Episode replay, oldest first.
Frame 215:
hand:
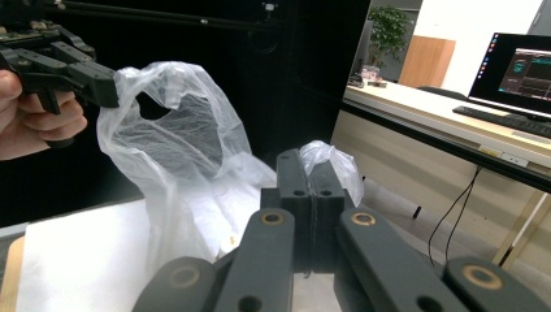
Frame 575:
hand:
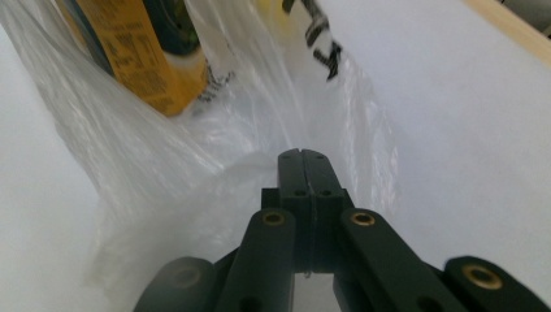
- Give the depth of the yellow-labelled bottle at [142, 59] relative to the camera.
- Around 0.14 meters
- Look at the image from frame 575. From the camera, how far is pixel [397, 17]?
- Around 0.24 meters
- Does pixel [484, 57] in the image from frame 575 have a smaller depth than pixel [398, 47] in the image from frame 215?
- Yes
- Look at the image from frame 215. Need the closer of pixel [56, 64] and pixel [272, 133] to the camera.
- Pixel [56, 64]
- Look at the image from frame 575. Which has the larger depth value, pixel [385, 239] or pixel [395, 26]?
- Pixel [395, 26]
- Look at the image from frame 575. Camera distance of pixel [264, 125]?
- Around 0.17 meters
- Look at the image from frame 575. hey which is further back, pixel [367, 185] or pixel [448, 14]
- Pixel [448, 14]
